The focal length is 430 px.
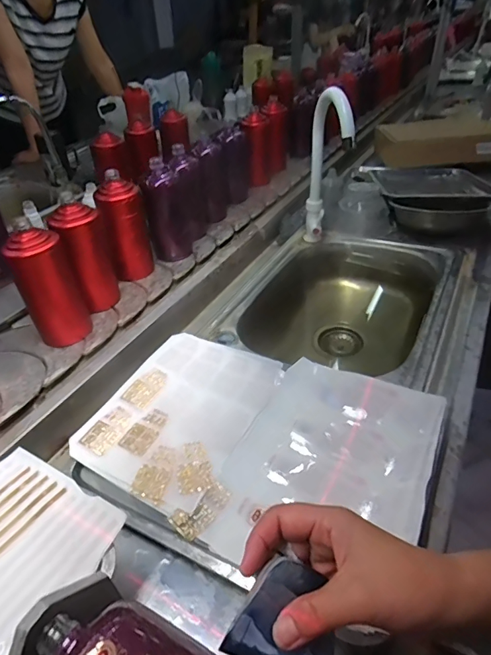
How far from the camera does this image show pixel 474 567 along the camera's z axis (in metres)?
0.271

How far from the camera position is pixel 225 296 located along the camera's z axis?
0.840m

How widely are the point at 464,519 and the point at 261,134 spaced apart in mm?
1076

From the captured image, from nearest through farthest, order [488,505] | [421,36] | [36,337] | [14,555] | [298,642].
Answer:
[298,642], [14,555], [36,337], [488,505], [421,36]

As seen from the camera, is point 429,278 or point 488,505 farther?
point 488,505

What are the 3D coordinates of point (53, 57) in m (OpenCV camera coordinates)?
(-0.656, -0.921, 1.482)

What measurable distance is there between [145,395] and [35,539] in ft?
0.736

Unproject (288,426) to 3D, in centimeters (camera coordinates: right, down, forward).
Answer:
(5.3, 12.4, 54.2)

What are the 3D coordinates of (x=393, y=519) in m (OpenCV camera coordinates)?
(0.145, 0.189, 0.426)

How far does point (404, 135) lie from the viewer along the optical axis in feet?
4.775

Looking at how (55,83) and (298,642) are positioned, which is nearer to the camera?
(298,642)

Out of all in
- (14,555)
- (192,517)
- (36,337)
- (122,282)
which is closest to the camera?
(14,555)

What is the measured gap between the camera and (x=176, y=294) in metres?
0.756

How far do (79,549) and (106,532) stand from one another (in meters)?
0.027

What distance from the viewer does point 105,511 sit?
39.0cm

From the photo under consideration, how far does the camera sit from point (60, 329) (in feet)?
2.179

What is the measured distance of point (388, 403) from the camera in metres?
0.531

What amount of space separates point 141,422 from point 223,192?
26.20 inches

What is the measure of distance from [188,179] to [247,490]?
2.023ft

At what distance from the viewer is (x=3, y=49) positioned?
1306 millimetres

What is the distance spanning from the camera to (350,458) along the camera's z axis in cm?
49.1

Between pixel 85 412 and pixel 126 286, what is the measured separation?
27.8 centimetres

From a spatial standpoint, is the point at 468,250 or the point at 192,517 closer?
the point at 192,517
